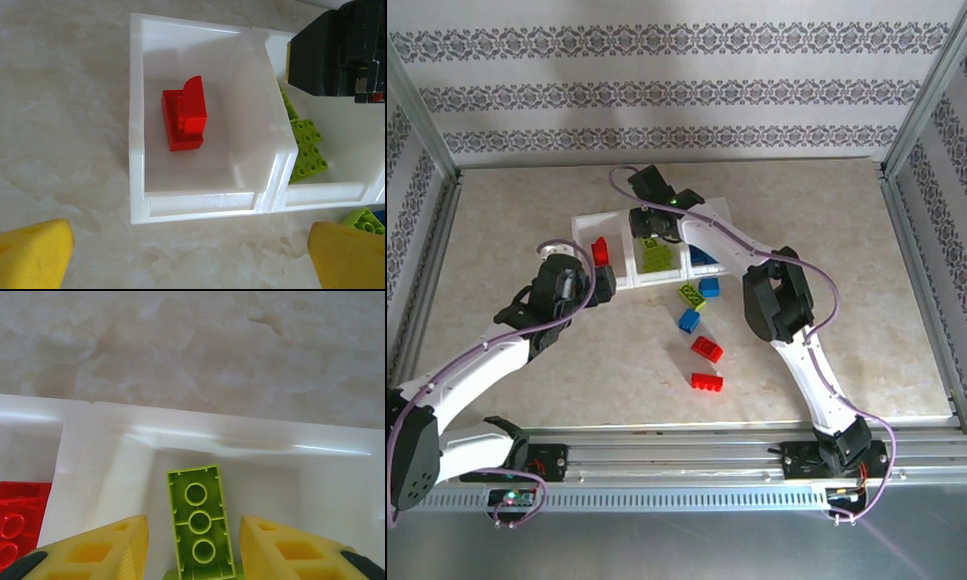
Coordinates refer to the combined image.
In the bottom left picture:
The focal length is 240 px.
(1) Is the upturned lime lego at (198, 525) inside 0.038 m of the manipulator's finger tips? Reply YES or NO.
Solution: NO
